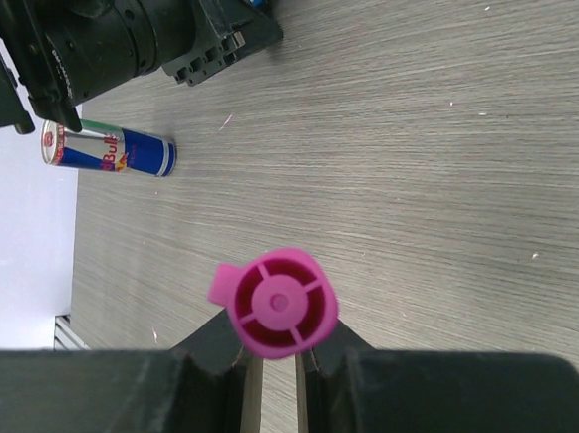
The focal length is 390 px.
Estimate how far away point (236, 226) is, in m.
0.397
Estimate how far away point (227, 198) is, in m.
0.407
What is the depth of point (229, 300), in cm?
7.1
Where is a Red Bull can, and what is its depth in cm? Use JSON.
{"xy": [107, 151], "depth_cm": 41.3}
